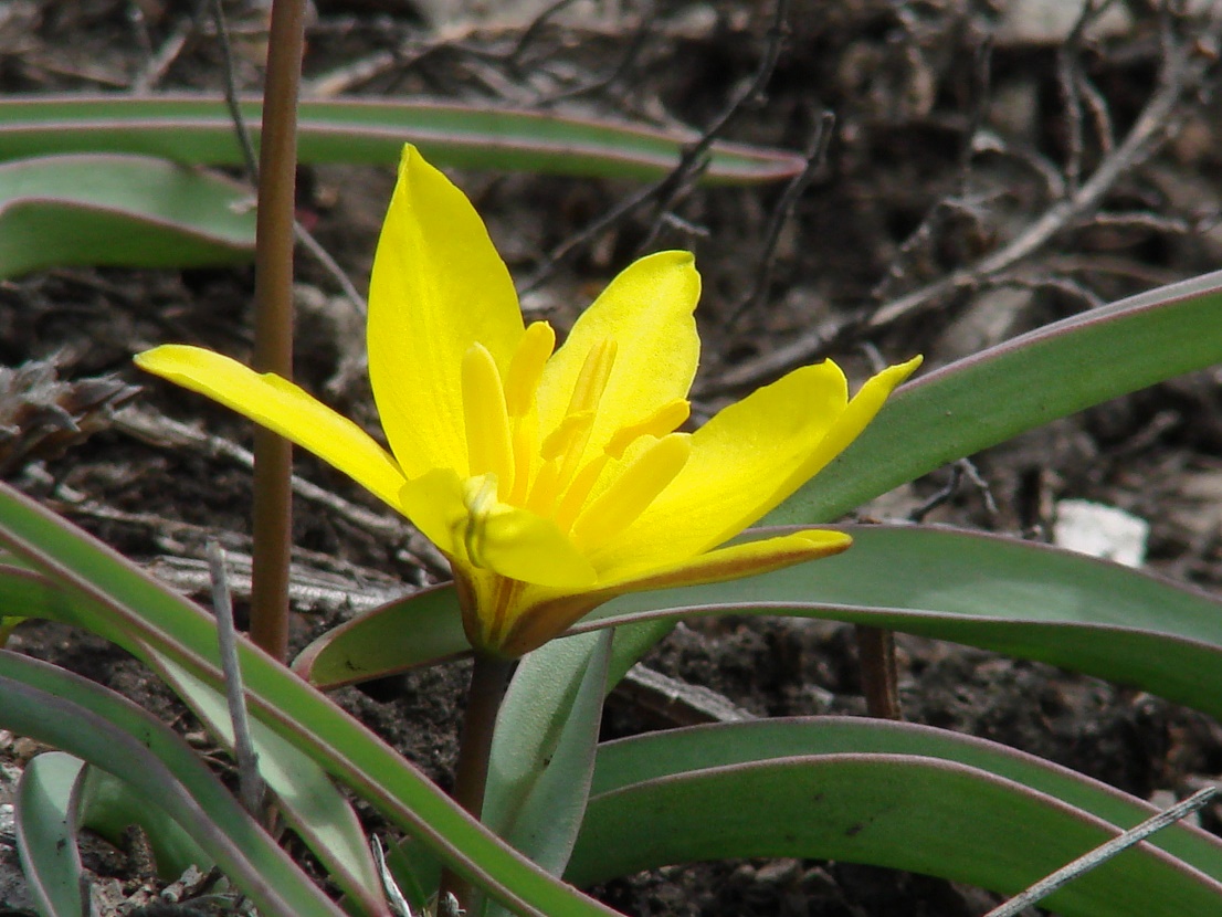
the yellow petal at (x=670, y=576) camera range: 0.138 m
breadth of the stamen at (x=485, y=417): 0.003 m
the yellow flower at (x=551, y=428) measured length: 0.055 m
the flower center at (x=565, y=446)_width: 0.016 m
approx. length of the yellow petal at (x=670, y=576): 0.025 m
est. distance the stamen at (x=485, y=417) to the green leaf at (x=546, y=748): 0.029 m
